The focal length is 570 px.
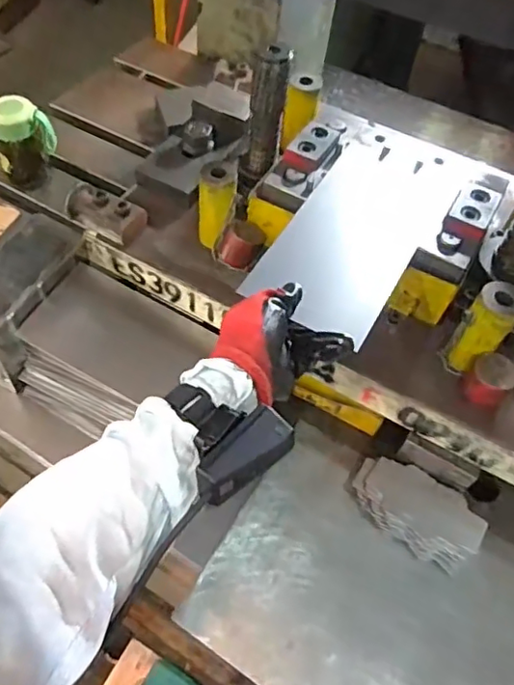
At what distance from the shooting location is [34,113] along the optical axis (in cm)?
80.0

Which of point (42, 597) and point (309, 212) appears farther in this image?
point (309, 212)

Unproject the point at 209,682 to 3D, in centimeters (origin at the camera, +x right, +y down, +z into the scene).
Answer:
(-10.1, 71.4, 121.2)

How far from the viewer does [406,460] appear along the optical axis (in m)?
0.626

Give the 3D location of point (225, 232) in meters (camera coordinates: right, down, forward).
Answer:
(-0.036, -0.120, 0.626)

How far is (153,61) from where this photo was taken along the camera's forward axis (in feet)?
3.610

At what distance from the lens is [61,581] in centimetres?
31.1

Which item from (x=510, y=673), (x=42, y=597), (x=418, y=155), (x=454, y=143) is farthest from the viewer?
(x=454, y=143)

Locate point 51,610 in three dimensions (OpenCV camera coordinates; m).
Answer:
(-0.111, 0.144, 0.304)

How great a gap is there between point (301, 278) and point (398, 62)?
83.46 inches

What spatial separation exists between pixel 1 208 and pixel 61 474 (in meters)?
0.614

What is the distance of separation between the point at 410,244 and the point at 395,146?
15.3cm

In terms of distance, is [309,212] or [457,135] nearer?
[309,212]

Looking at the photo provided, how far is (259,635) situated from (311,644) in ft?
0.164

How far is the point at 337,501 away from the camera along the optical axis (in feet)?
2.102

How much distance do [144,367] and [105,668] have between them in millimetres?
923

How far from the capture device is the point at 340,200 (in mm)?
598

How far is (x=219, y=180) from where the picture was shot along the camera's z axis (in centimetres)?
59.2

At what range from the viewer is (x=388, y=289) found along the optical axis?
0.533 m

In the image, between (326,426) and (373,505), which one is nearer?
(373,505)

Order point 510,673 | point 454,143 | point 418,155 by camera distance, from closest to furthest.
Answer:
1. point 510,673
2. point 418,155
3. point 454,143

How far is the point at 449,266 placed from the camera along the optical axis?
1.860ft

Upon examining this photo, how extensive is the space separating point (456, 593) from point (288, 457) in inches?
8.56
